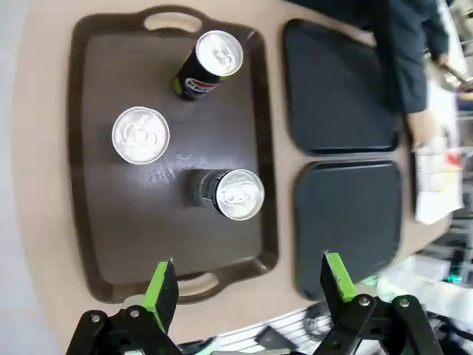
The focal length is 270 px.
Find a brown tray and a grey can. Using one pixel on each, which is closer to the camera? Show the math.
Brown tray: pixel (137, 217), depth ≈ 34.0 cm
Grey can: pixel (230, 192), depth ≈ 26.1 cm
Depths: 26.1 < 34.0
Answer: grey can
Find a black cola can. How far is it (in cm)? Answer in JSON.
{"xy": [216, 58], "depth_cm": 25.1}
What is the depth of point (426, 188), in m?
0.587
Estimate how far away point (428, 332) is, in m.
0.067
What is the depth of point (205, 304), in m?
0.389
